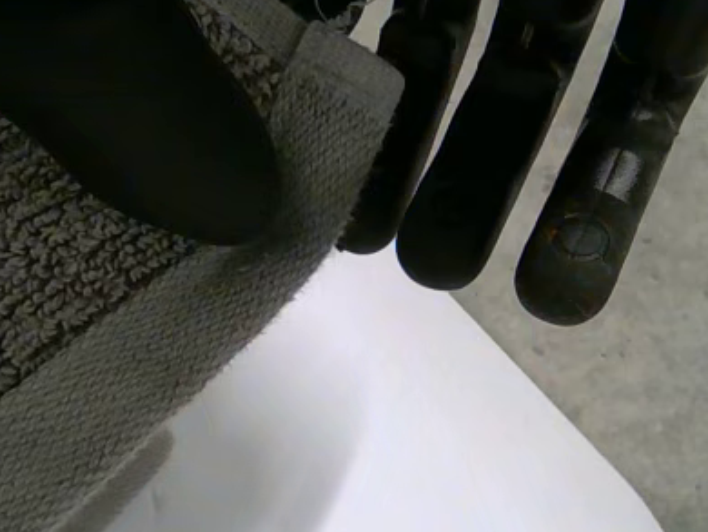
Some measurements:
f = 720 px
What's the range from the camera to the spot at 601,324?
502 mm
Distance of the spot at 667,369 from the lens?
497 mm
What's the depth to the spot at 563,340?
511 mm
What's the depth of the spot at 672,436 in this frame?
505 mm
